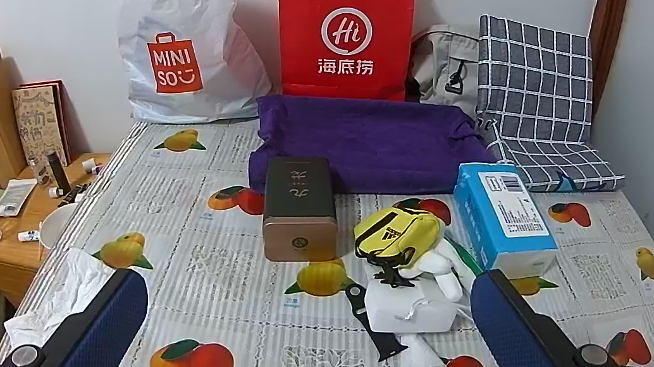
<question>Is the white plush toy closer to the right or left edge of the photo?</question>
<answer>right</answer>
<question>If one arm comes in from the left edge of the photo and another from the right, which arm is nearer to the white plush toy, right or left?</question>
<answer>right</answer>
